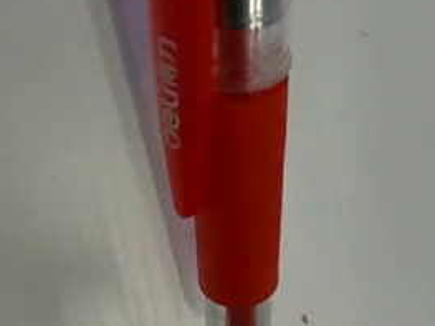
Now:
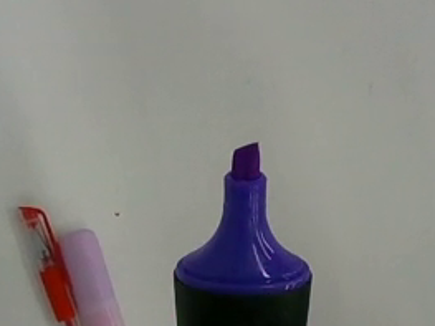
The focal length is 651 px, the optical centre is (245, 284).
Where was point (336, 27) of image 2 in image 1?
out of view
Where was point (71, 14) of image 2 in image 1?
out of view
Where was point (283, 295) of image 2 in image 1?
moved
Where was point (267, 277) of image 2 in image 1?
moved
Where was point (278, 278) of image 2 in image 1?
moved
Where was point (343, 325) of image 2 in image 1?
out of view
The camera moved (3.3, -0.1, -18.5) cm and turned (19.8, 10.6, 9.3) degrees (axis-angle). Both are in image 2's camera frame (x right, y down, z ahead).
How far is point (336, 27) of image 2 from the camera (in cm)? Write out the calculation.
In image 1: out of view, so can't triangulate
Depth ≈ 54.6 cm
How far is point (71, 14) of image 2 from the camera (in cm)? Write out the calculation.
In image 1: out of view, so can't triangulate
Depth ≈ 39.1 cm
